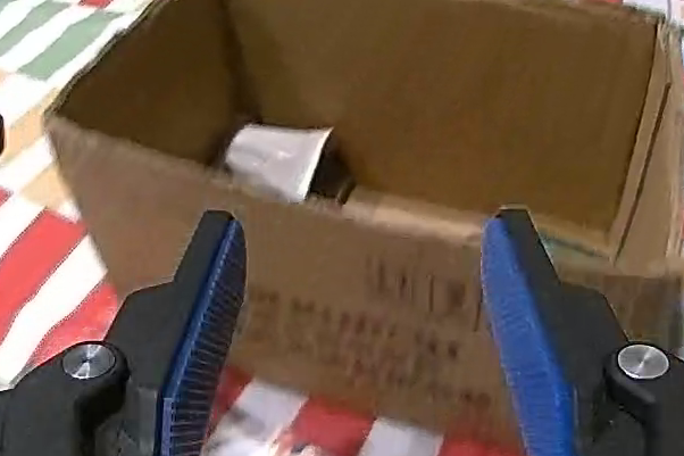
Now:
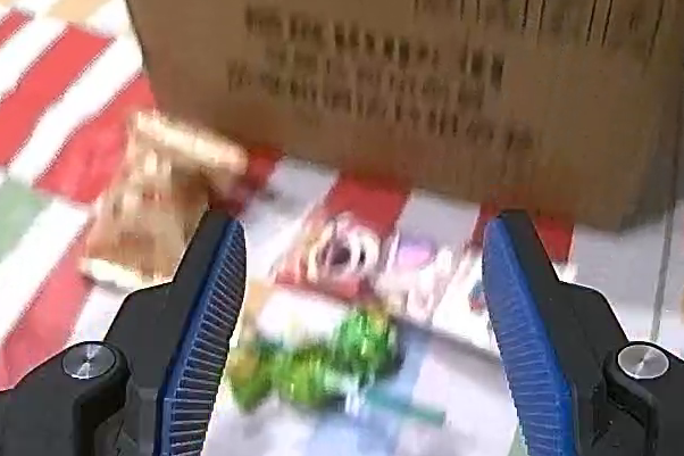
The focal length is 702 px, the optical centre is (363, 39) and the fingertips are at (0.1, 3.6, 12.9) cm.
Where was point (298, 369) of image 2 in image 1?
out of view
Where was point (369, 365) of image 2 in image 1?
out of view
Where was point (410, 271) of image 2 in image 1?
out of view
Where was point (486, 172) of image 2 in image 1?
[447, 415]
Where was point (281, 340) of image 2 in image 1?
out of view
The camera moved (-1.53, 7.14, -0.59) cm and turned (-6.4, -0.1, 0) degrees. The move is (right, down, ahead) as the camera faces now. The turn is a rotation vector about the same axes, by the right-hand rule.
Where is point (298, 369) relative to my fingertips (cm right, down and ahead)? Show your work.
Same point in image 1: out of view, so can't triangulate
Depth by eye ~ 22.7 cm
Right of the camera ~ -2.3 cm
Down from the camera ~ 11.6 cm
From the fingertips = (right, down, depth) - fingertips = (-2.3, 11.6, 22.7) - (0.1, 3.6, 12.9) = (-2.4, 8.0, 9.8) cm
Between the fingers? no
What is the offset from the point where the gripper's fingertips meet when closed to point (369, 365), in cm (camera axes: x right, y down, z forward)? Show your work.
Same point in image 1: out of view, so can't triangulate
Depth by eye ~ 23.4 cm
Right of the camera ~ 0.2 cm
Down from the camera ~ 11.8 cm
From the fingertips = (right, down, depth) - fingertips = (0.2, 11.8, 23.4) - (0.1, 3.6, 12.9) = (0.1, 8.2, 10.5) cm
Between the fingers? no
